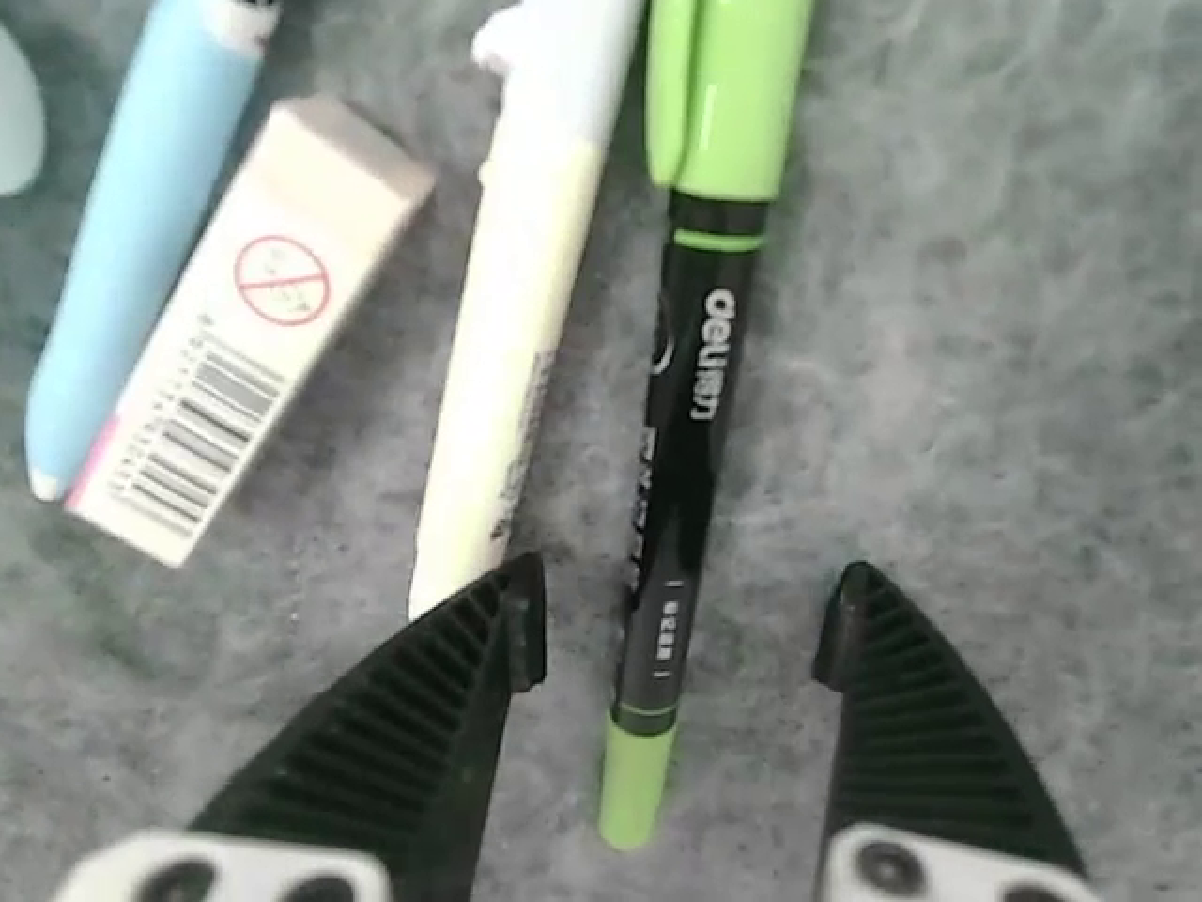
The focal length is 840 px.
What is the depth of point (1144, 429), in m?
0.112
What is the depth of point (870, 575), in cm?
11.6
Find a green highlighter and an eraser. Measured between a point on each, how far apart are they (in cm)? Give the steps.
Green highlighter: at (680, 470), depth ≈ 10.6 cm
Eraser: at (235, 357), depth ≈ 9.6 cm
Gap in the image plane ≈ 5.3 cm
Depth gap = 10.6 − 9.6 = 1.0 cm
Straight-line distance = √(gap in the image plane² + depth gap²) = √(5.3² + 1.0²) = 5.4 cm
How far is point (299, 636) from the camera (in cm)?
13.0
